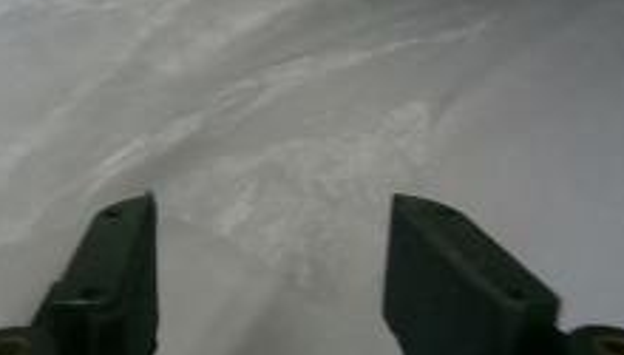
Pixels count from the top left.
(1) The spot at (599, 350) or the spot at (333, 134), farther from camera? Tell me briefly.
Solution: I think the spot at (333, 134).
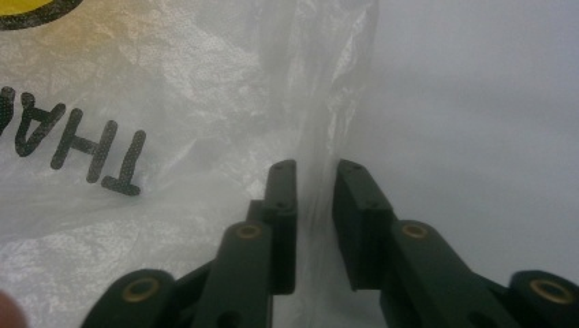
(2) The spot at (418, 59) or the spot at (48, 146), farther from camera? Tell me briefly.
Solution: I think the spot at (418, 59).
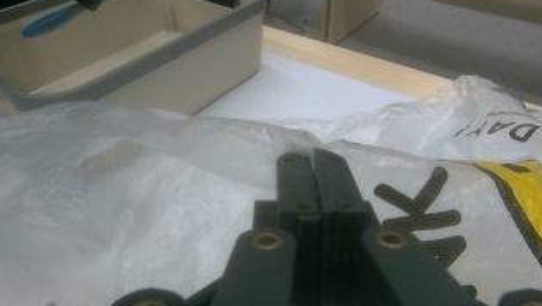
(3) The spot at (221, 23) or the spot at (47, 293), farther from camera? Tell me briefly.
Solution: I think the spot at (221, 23).
